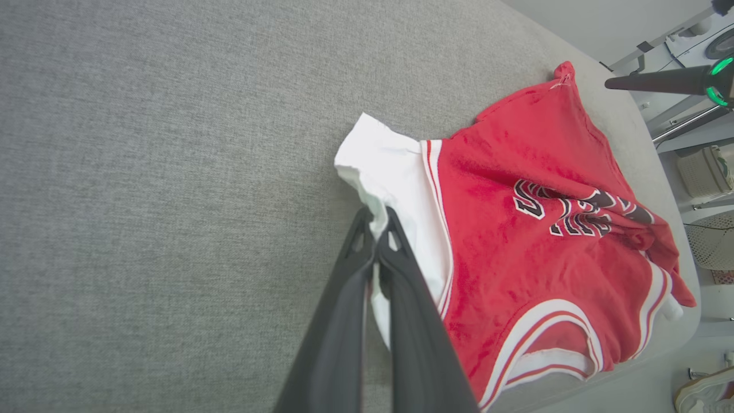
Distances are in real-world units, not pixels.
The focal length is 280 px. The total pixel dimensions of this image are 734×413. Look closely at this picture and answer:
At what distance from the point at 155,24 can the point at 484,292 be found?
0.860 feet

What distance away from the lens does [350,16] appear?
0.215 m

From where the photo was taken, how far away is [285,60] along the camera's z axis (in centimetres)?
17.9

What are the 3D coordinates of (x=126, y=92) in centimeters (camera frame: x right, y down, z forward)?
(-12.0, -5.2, 13.7)

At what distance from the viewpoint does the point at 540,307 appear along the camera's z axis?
21.6 centimetres

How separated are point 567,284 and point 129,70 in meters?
0.341

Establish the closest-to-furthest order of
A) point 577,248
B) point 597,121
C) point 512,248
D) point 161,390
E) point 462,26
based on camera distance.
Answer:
point 161,390 → point 512,248 → point 577,248 → point 462,26 → point 597,121

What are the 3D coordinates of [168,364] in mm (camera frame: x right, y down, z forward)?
(-89, 77, 123)

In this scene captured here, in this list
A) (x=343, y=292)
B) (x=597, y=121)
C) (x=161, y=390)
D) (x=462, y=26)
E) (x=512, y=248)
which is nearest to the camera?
(x=343, y=292)

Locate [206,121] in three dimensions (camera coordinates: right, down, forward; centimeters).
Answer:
(-8.5, -4.0, 14.9)

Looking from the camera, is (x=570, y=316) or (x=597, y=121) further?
(x=597, y=121)

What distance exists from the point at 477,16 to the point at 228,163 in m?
0.312

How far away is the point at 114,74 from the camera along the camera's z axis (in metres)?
0.136

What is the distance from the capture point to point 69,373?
108 mm

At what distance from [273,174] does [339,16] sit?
13.8cm

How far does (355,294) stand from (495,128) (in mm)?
219

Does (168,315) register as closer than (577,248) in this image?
Yes

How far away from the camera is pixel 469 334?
0.182 meters

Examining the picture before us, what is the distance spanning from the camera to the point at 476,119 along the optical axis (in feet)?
0.793

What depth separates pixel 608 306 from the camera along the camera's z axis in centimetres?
24.7

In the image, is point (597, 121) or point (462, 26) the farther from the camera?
point (597, 121)

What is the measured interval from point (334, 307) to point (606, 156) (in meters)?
0.407

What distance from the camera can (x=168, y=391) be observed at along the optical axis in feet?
0.398
